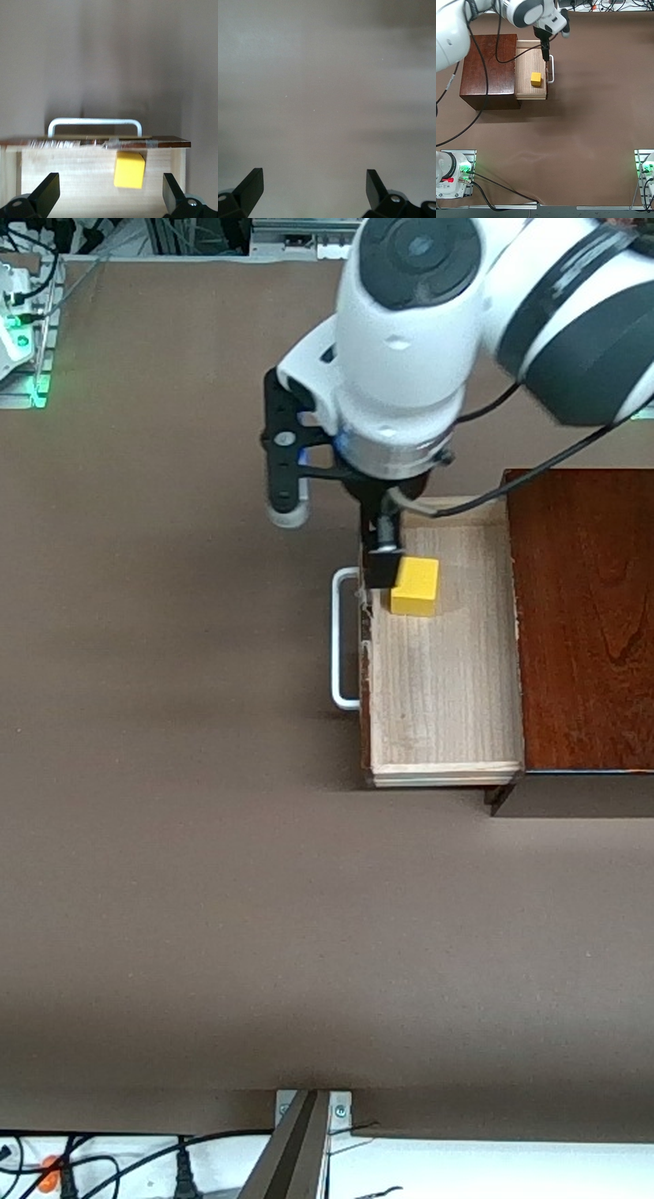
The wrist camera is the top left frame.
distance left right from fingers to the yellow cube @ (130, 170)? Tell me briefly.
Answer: That's 2.3cm right.
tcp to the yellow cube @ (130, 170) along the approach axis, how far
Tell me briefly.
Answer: 14.3cm in the pointing direction.
